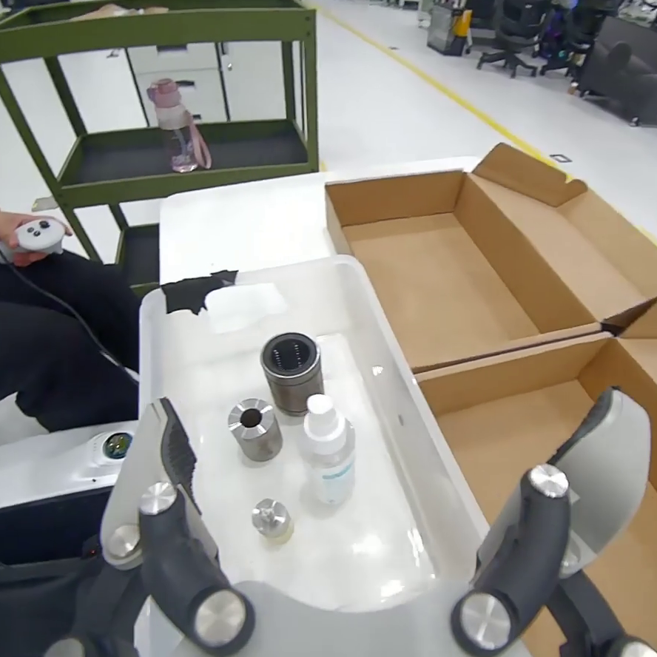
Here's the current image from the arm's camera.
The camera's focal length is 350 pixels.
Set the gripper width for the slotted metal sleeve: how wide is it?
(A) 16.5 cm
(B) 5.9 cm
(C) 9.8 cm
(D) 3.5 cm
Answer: (D) 3.5 cm
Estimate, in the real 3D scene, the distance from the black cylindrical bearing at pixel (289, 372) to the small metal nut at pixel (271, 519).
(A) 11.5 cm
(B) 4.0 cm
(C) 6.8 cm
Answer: (A) 11.5 cm
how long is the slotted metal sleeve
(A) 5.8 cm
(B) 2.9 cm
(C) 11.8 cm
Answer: (A) 5.8 cm
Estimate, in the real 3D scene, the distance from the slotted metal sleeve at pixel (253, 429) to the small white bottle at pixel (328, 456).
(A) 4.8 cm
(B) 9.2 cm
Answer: (B) 9.2 cm
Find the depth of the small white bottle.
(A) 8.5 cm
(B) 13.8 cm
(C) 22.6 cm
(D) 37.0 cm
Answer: (C) 22.6 cm
